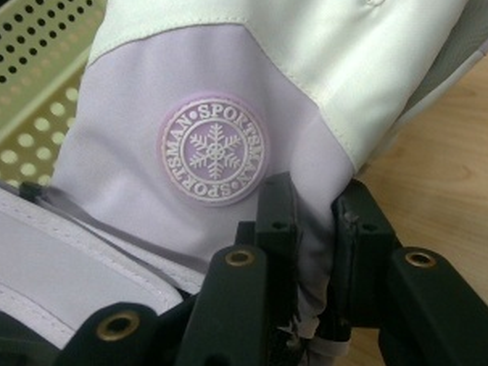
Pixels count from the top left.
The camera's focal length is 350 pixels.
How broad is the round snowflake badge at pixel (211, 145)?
2.7 centimeters
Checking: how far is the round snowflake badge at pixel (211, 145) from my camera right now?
9.0 centimeters
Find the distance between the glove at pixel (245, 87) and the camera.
8.9 centimeters
